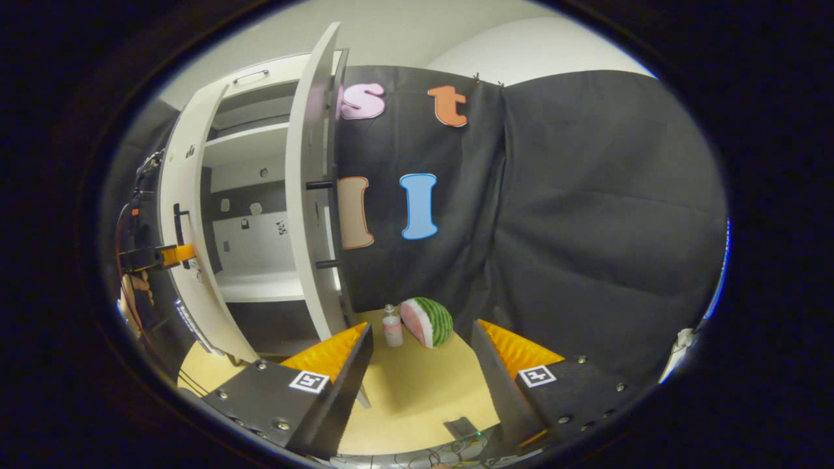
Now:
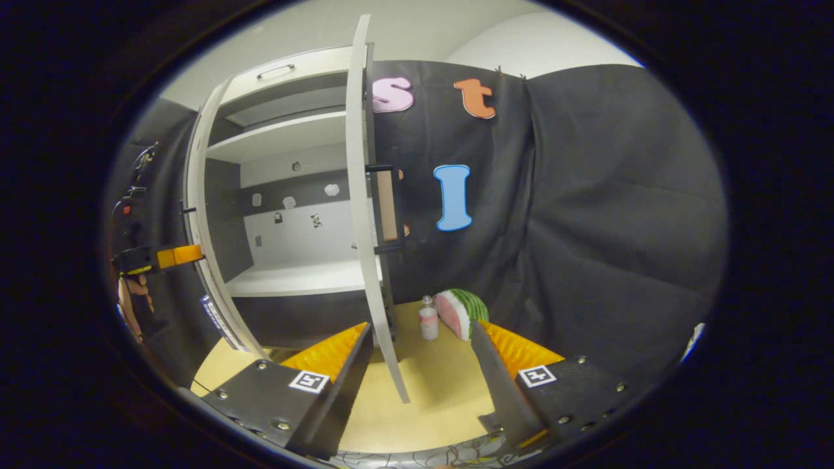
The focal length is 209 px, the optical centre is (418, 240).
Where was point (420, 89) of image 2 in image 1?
[393, 96]
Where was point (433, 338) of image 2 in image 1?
[398, 345]
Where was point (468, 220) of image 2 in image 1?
[433, 229]
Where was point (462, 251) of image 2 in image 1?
[427, 260]
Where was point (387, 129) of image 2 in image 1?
[356, 137]
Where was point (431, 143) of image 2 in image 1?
[399, 151]
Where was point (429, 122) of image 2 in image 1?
[398, 129]
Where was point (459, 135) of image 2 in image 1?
[428, 143]
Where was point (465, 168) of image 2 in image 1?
[432, 177]
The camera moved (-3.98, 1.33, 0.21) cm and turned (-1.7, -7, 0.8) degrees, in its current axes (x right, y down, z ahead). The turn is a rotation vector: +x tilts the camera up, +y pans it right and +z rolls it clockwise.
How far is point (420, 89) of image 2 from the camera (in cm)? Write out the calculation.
Same point in image 1: (393, 96)
Lens distortion: too large to triangulate
Depth ≈ 63.6 cm
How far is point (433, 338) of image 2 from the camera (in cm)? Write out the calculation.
Same point in image 1: (398, 345)
Lens distortion: too large to triangulate
Depth ≈ 70.5 cm
